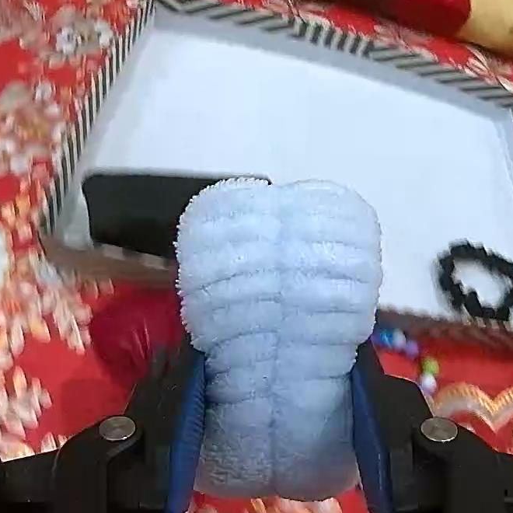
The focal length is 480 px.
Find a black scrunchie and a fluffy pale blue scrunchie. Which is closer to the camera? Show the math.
Black scrunchie: pixel (464, 299), depth ≈ 28.0 cm
Fluffy pale blue scrunchie: pixel (278, 267), depth ≈ 10.2 cm
Depths: 10.2 < 28.0
Answer: fluffy pale blue scrunchie
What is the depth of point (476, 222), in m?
0.332
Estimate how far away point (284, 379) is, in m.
0.100
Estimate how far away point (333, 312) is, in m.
0.102
